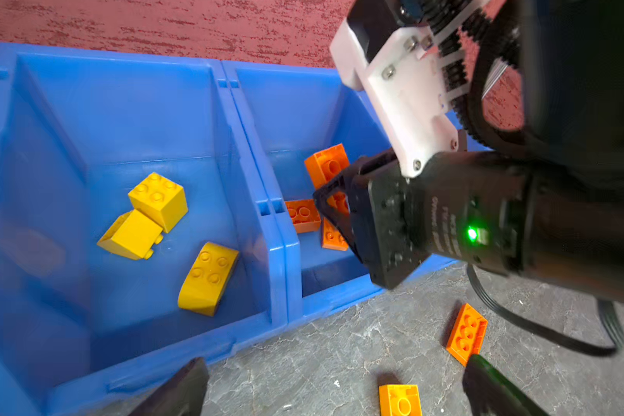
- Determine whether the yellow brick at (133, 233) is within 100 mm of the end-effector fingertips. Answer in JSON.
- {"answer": false}
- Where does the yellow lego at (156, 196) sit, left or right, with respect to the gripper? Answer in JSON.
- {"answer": "left"}
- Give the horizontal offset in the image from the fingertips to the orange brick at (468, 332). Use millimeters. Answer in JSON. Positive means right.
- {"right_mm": 160}
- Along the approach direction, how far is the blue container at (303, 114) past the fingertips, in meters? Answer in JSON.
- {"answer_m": 0.300}
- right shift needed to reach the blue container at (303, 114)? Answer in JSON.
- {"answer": false}
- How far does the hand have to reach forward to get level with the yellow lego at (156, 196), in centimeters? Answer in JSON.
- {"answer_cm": 16.2}
